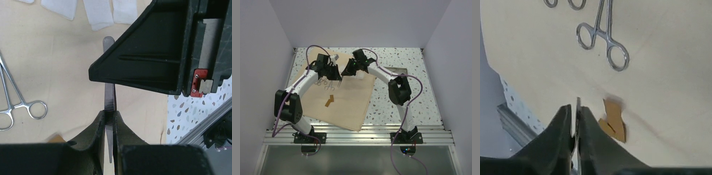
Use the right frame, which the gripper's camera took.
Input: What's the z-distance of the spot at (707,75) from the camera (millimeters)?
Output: The camera sees the spot at (707,75) at a depth of 218 mm.
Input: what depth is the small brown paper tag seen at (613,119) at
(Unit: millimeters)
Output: The estimated depth of the small brown paper tag seen at (613,119) from the camera is 329 mm.
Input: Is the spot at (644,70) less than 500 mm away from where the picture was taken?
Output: Yes
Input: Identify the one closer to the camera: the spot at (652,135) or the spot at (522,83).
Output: Of the spot at (652,135) and the spot at (522,83), the one in front from the camera's view is the spot at (652,135).
